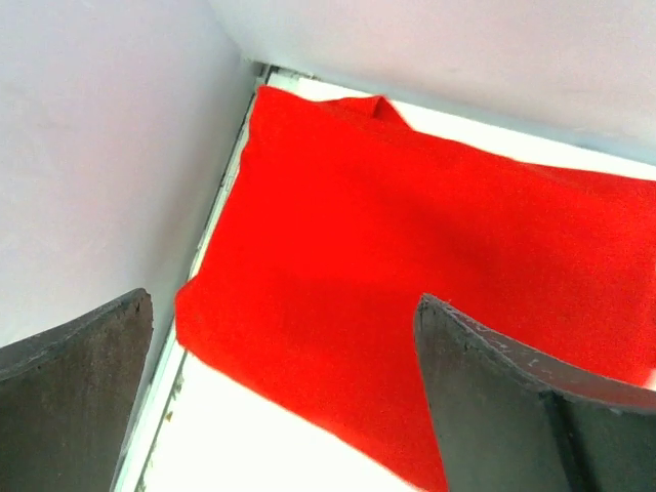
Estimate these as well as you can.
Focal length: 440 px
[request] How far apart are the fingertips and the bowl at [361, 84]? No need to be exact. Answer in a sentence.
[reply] I don't see the bowl anywhere in the frame.
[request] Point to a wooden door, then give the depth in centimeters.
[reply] I don't see any wooden door in this image.
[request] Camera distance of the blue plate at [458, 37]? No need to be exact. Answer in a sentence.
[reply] This photo doesn't show any blue plate.
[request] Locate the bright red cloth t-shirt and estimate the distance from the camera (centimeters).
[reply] [442, 277], 28cm
